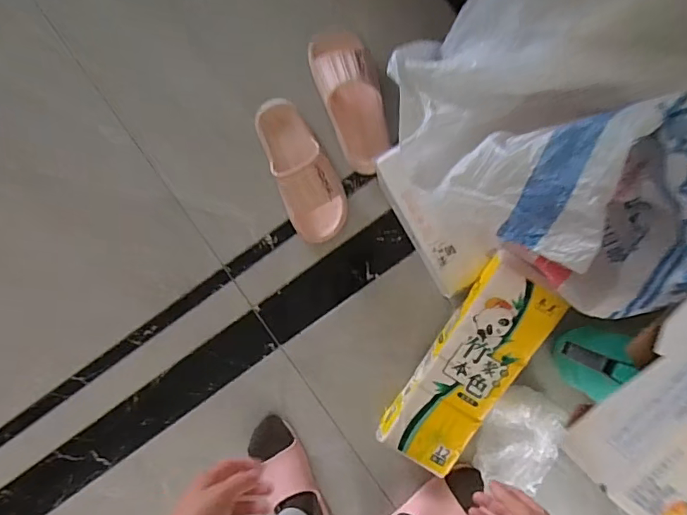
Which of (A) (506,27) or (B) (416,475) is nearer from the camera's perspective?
(A) (506,27)

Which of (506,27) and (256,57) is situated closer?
(506,27)

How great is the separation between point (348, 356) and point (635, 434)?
1.771ft

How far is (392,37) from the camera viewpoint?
92.1 cm

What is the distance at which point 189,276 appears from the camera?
3.085 feet

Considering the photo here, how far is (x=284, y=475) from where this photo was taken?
0.86 metres

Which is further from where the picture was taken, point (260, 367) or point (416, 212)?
point (260, 367)

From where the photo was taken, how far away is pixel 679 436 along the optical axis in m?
0.46

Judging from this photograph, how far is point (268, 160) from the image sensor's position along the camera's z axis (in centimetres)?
92.0

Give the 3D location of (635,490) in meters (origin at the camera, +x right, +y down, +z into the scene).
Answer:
(0.272, 0.218, 0.472)

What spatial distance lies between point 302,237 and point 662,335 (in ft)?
1.94

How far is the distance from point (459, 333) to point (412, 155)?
0.990 feet

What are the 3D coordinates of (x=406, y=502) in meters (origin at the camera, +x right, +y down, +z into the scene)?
(0.113, 0.441, 0.897)

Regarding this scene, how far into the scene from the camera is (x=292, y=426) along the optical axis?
93.6 centimetres

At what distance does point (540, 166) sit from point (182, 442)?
77.2 centimetres

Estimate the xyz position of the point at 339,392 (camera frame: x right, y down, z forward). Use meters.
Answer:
(-0.007, 0.255, 0.941)

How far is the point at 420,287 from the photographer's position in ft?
3.02

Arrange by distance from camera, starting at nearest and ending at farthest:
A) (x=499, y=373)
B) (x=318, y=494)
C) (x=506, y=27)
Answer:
(x=506, y=27)
(x=499, y=373)
(x=318, y=494)

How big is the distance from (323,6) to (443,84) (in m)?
0.43

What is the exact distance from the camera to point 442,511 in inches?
33.27

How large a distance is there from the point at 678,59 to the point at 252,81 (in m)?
0.70

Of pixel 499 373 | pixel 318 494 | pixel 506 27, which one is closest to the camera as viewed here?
pixel 506 27

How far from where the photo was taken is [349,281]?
3.058ft
